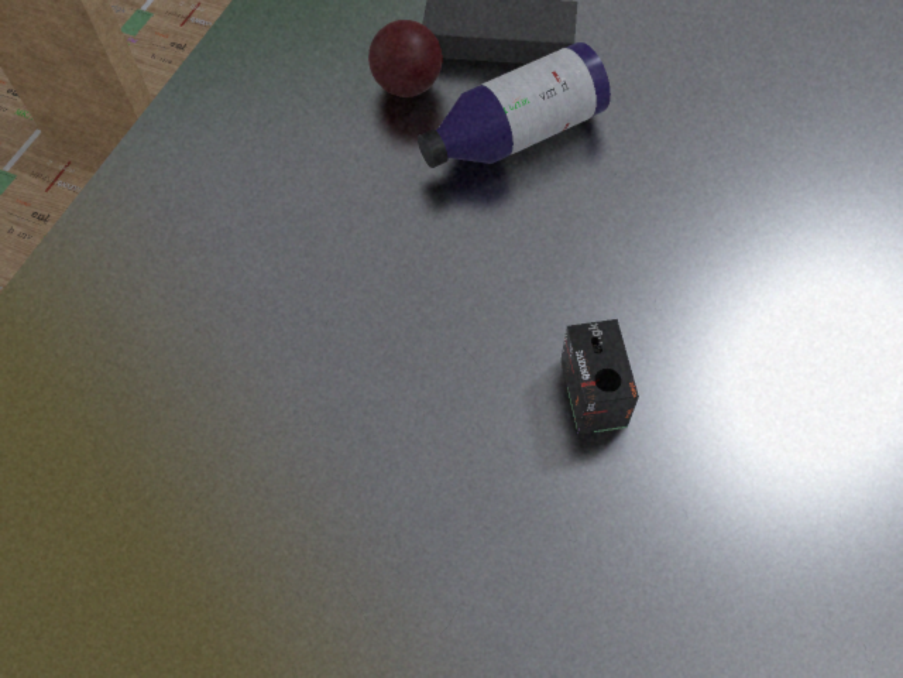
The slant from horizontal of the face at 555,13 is 0 deg.
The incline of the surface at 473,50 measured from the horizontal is 90 deg.
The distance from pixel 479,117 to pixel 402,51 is 10.1 cm.
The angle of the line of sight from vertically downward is 29 deg.
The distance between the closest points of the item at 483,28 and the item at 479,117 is 2.0 cm.
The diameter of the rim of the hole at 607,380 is 1.9 cm.
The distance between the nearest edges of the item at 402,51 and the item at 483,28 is 0.6 cm.
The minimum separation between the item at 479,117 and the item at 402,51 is 4.0 cm.
